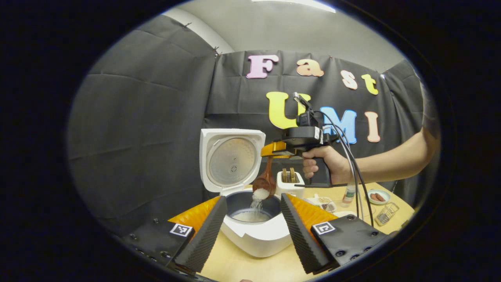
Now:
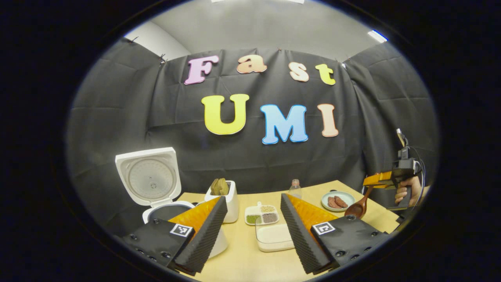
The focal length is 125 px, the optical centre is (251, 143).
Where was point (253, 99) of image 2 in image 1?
[313, 100]
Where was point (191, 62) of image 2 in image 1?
[250, 57]
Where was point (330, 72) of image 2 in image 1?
[373, 82]
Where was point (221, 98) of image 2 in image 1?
[285, 95]
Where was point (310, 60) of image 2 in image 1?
[356, 69]
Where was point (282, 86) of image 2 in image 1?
[336, 91]
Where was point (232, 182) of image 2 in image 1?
[297, 173]
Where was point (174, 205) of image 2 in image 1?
[246, 191]
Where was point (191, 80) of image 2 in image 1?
[253, 75]
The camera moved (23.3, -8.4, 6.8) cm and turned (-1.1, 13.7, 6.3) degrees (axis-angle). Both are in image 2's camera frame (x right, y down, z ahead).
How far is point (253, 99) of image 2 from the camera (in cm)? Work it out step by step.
Match in image 1: (313, 100)
Lens distortion: too large to triangulate
Depth by eye ≈ 89.8 cm
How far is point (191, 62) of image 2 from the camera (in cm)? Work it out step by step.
Match in image 1: (250, 57)
Lens distortion: too large to triangulate
Depth by eye ≈ 84.3 cm
